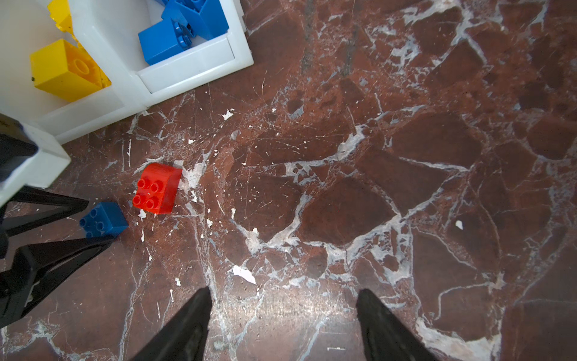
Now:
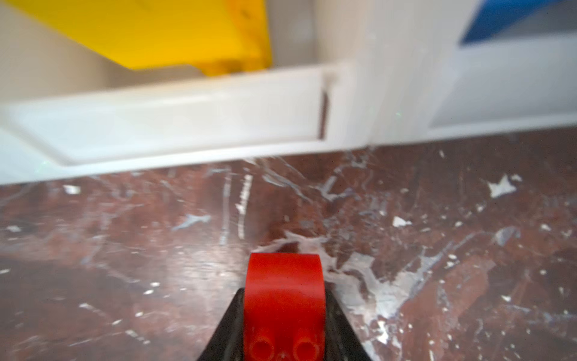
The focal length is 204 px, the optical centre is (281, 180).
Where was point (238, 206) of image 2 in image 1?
[127, 153]
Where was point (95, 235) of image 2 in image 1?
[73, 182]
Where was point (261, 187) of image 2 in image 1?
[135, 142]
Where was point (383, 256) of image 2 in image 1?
[187, 158]
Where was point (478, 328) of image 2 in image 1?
[236, 182]
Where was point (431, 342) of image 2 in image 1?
[216, 195]
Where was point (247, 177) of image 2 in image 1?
[130, 139]
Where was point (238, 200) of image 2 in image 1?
[127, 150]
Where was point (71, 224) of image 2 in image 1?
[64, 179]
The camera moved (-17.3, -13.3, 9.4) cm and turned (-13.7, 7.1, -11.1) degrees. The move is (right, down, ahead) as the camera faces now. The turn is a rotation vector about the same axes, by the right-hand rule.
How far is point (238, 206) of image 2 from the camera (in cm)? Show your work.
Same point in image 1: (127, 153)
Lens distortion: small
Corrected for the turn = (127, 153) rotated by (13.7, -7.1, 11.1) degrees = (82, 55)
Disparity in x = 82 - 238 = -156 px
Pixels from centre = 82 - 281 = -199 px
Depth = (focal length * move right - pixels from centre * move ahead) / disparity = (204 * (-17.3) - (-199) * 9.4) / (-156) = (-3529.2 - (-1870.6)) / (-156) = -1658.6 / (-156) = 10.6 cm
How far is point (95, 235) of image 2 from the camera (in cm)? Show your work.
Same point in image 1: (73, 182)
Lens distortion: small
Corrected for the turn = (73, 182) rotated by (13.7, -7.1, 11.1) degrees = (9, 76)
Disparity in y = 76 - 235 = -159 px
Pixels from centre = 76 - 180 = -104 px
Depth = (focal length * move down - pixels from centre * move ahead) / disparity = (204 * (-13.3) - (-104) * 9.4) / (-159) = (-2713.2 - (-977.6)) / (-159) = -1735.6 / (-159) = 10.9 cm
